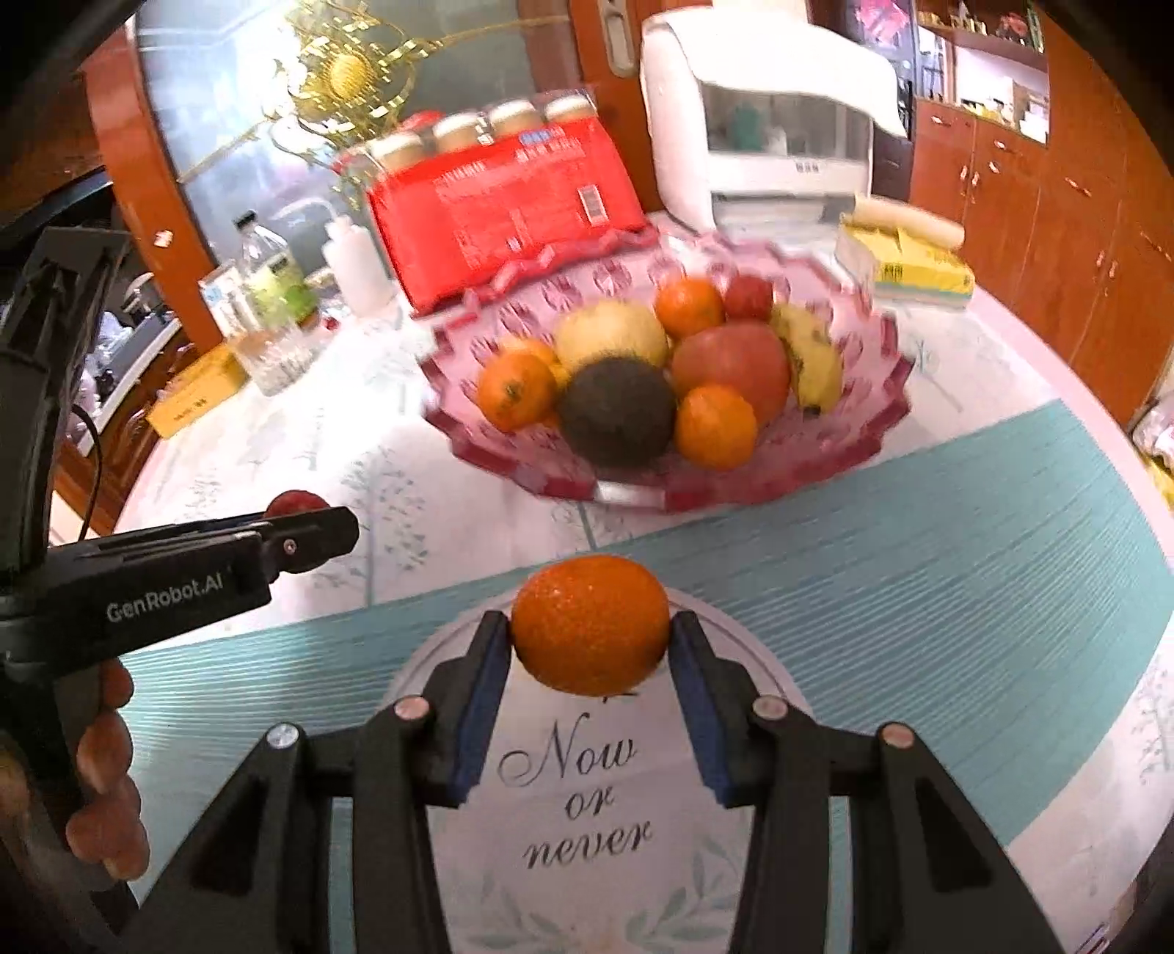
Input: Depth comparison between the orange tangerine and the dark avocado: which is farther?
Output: The dark avocado.
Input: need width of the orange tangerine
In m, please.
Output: ~0.04 m.
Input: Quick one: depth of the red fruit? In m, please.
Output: ~0.15 m.
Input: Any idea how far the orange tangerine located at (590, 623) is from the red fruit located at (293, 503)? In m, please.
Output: ~0.13 m.
